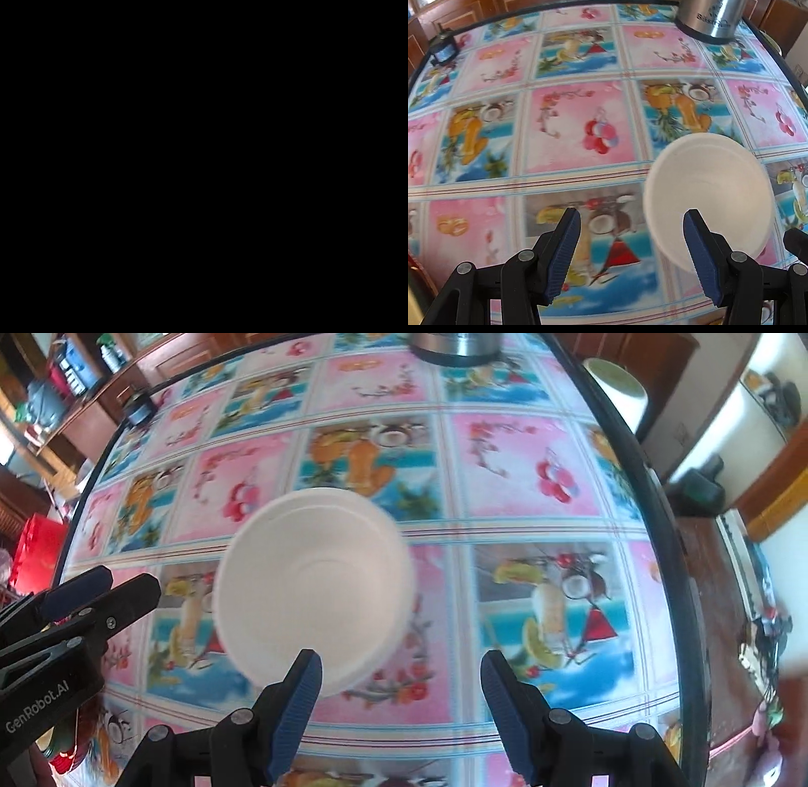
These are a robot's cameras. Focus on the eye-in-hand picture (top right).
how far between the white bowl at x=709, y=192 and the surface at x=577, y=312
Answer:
Roughly 6.9 inches.
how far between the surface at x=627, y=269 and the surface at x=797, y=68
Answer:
Roughly 65.9 inches.
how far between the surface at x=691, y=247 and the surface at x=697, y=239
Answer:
Roughly 0.3 inches.
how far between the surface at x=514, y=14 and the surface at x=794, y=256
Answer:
Roughly 25.2 inches.
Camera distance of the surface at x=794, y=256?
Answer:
I'd estimate 6.9 inches.
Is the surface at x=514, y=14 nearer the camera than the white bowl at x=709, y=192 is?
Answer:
no
